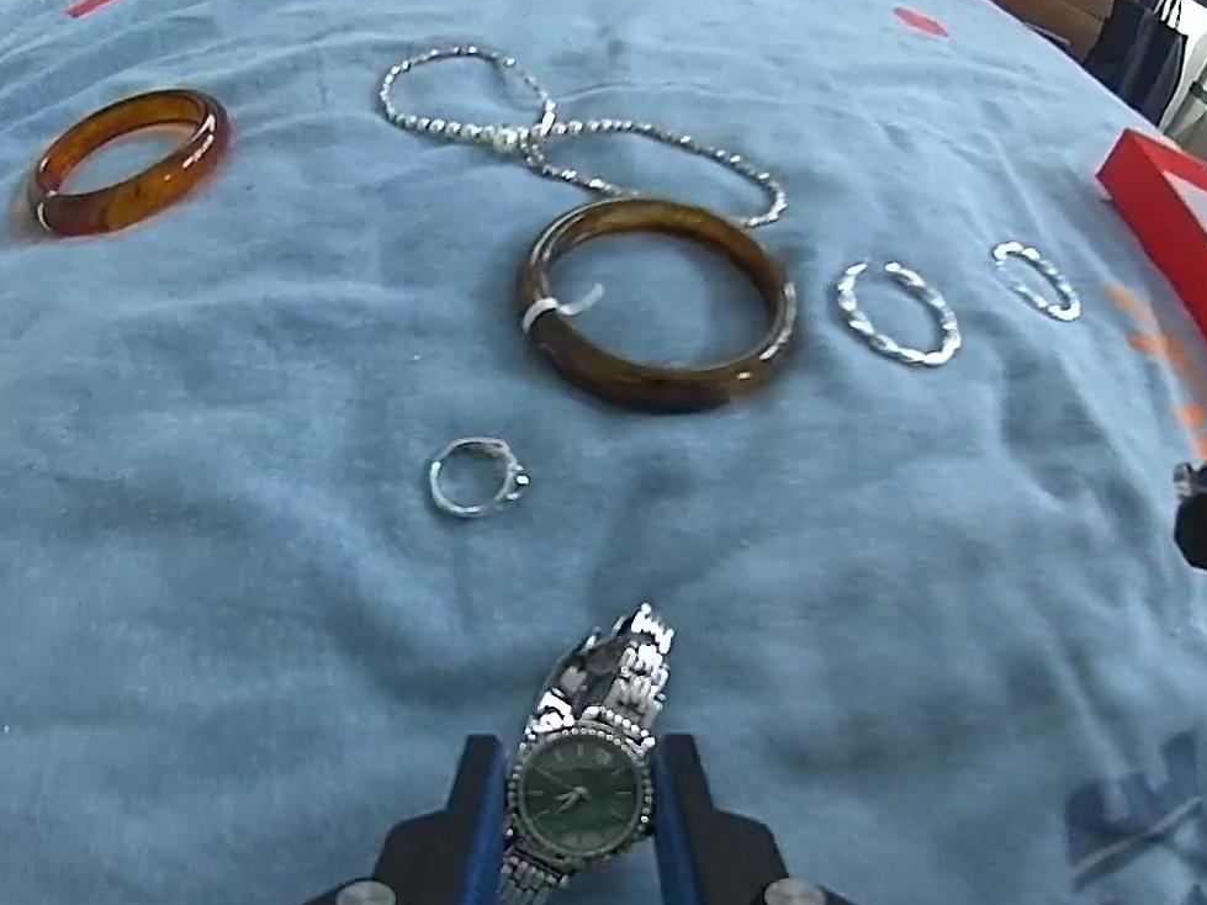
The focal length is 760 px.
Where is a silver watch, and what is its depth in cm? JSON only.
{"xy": [581, 783], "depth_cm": 11.3}
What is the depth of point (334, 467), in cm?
16.0
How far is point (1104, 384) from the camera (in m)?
0.21
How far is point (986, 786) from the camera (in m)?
0.14
